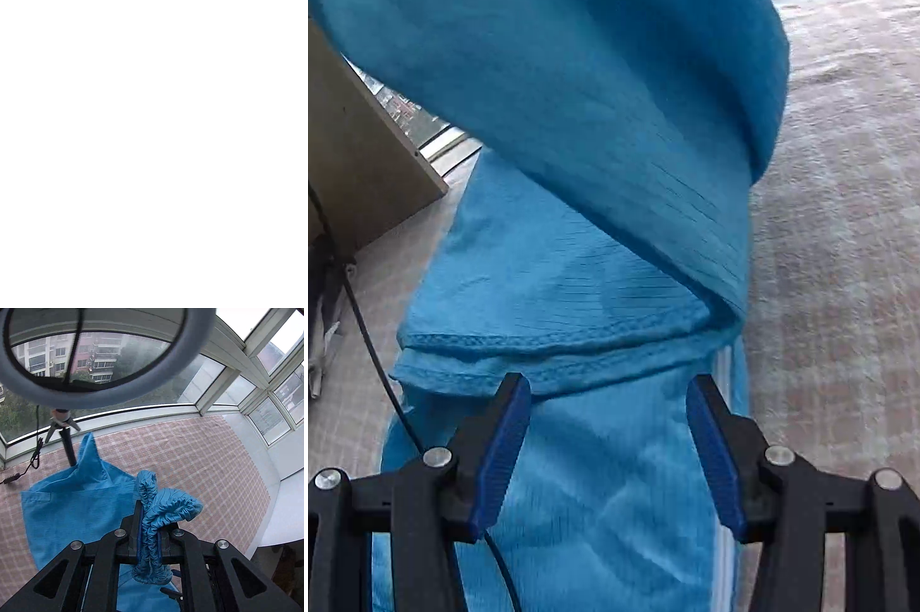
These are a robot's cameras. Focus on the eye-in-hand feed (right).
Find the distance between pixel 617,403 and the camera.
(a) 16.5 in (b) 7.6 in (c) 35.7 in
b
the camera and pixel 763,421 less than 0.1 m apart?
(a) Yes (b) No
b
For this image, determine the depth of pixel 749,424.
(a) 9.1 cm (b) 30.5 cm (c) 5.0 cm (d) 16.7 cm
a
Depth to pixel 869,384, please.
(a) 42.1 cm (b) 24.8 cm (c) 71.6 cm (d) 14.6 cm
d
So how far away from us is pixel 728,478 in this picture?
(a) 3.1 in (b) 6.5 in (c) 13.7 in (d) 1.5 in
a
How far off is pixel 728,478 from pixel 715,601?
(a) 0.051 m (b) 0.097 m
b
